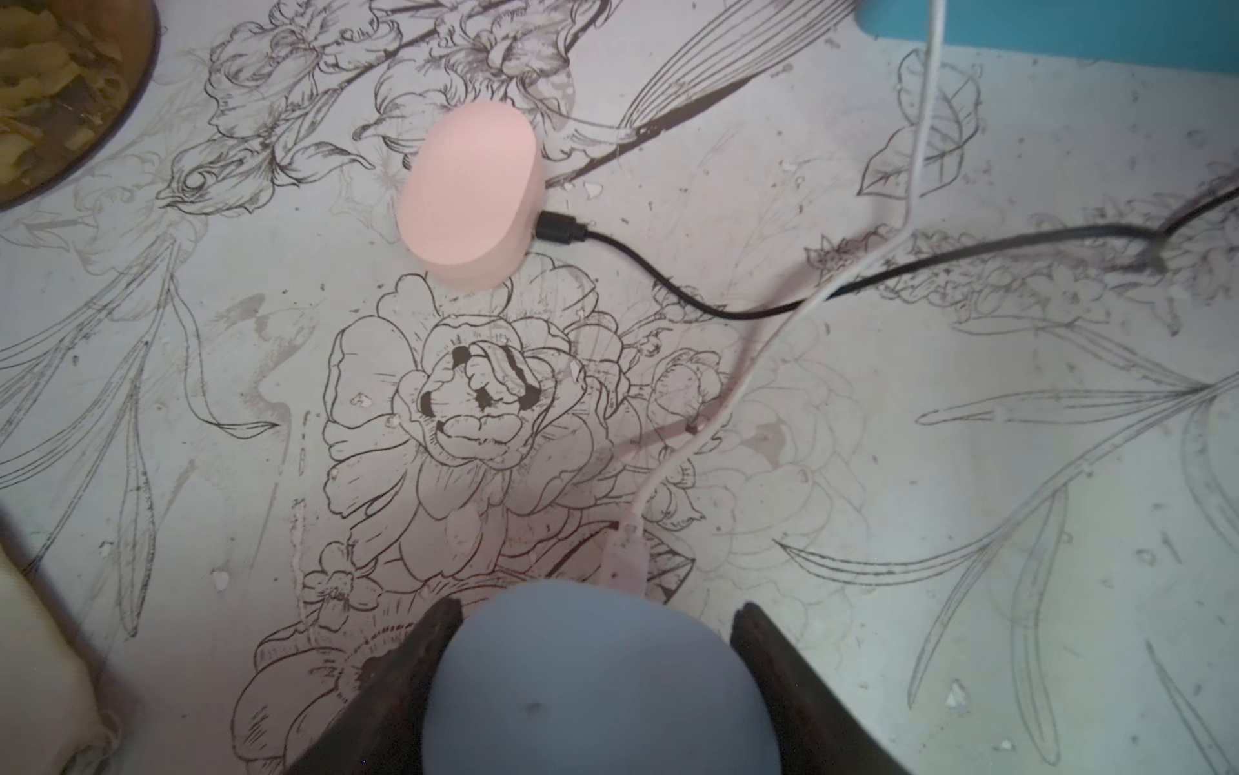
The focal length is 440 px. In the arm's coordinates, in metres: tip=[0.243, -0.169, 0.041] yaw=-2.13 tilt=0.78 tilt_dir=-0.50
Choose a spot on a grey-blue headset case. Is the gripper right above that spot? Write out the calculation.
Grey-blue headset case: pixel (597, 692)
Where the gripper would land: (599, 626)
Gap right in the picture ≈ 0.001 m
Gap up in the picture ≈ -0.004 m
Picture right, in the arm's axes = (cos(yaw), sin(yaw)) = (cos(-2.13), sin(-2.13)) = (-0.531, -0.848)
Picture up, in the arm's axes = (-sin(yaw), cos(yaw)) = (0.848, -0.531)
Move = gap right × picture right + gap up × picture up = 0.001 × (-0.531, -0.848) + (-0.004) × (0.848, -0.531) = (-0.004, 0.001) m
Goal = tip + move = (0.243, -0.169) + (-0.004, 0.001) = (0.239, -0.168) m
Length of the move = √((-0.004)² + 0.001²) = 0.004 m
Lined up (within 0.02 m)? 0.004 < 0.02, so yes
